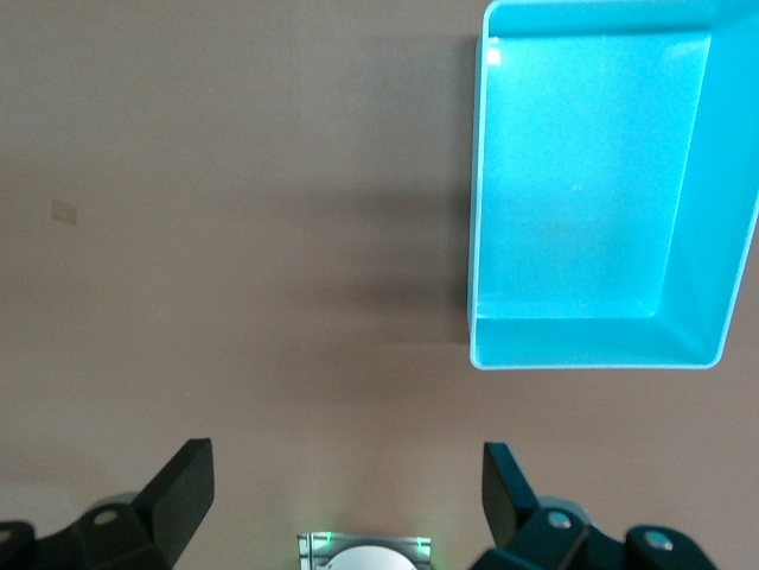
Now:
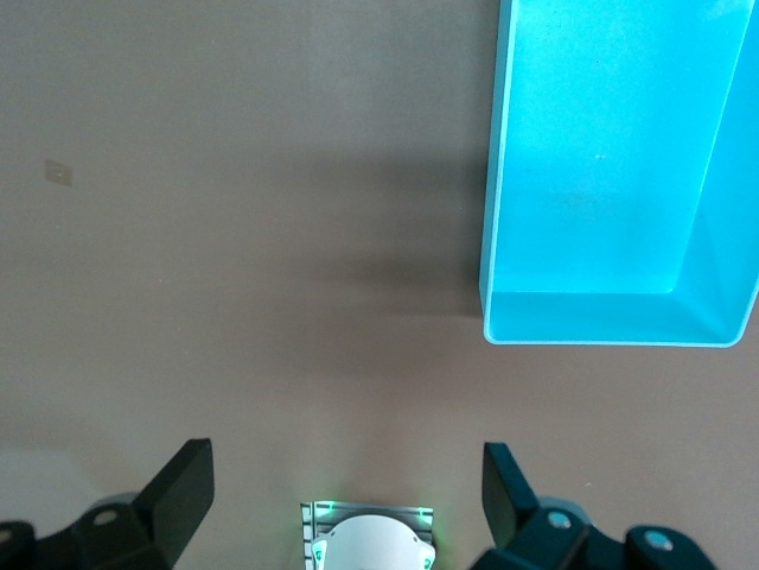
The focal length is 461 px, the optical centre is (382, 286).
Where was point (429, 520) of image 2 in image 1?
[428, 551]
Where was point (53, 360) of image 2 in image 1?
[54, 393]
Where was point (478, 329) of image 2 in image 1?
[466, 356]
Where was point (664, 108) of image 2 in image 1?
[635, 142]
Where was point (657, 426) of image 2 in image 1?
[650, 450]
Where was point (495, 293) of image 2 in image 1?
[480, 320]
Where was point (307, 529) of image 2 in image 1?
[304, 561]
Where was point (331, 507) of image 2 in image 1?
[328, 539]
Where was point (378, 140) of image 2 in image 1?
[366, 177]
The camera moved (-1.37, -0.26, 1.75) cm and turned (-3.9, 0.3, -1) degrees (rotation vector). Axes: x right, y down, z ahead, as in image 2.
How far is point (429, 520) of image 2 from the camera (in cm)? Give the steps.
In image 1: (428, 551)
Lens distortion: small
Without the rotation = (428, 551) rotated by (3.9, -0.3, 1) degrees = (420, 511)
Shift in x = 420 − 429 = -9 px, too small to triangulate
Depth by eye ≈ 67.0 cm
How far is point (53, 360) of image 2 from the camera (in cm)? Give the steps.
In image 1: (54, 393)
Lens distortion: small
Without the rotation = (54, 393) rotated by (3.9, -0.3, 1) degrees = (53, 355)
Shift in y = 355 − 360 = -5 px, too small to triangulate
Depth by eye ≈ 58.5 cm
